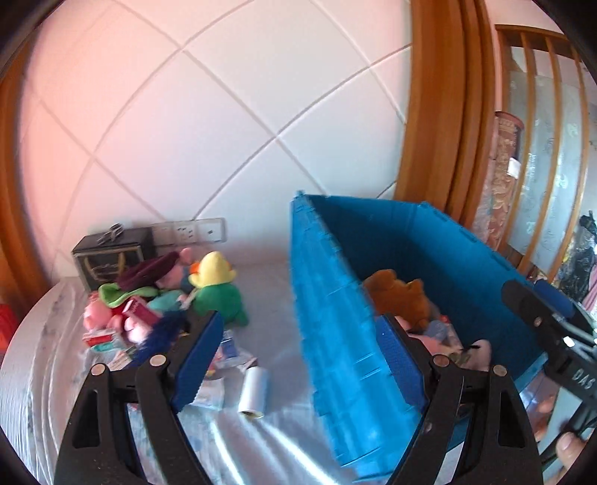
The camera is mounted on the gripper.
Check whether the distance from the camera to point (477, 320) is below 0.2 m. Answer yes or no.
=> No
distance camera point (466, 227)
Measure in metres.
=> I'd say 0.824 m.
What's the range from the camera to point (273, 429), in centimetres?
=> About 31.9 cm from the camera.
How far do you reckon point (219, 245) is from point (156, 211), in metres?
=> Around 0.237 m.
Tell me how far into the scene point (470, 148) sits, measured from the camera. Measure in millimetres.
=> The depth is 615 mm.
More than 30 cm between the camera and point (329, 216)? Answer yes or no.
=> Yes
